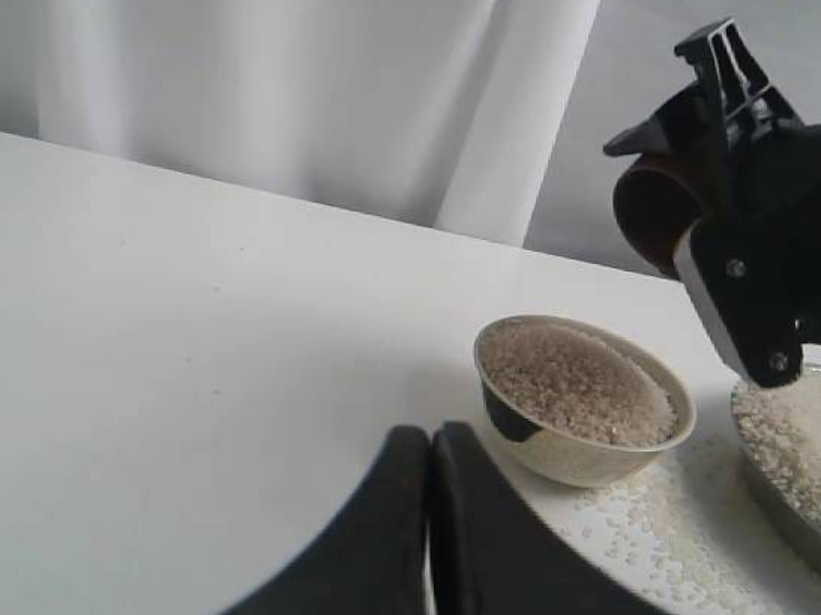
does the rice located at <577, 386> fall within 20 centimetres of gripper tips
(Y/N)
N.
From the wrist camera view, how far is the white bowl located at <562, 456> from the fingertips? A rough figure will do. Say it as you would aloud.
Twenty-seven centimetres.
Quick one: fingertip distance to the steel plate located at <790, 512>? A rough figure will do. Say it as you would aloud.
Thirty-three centimetres.
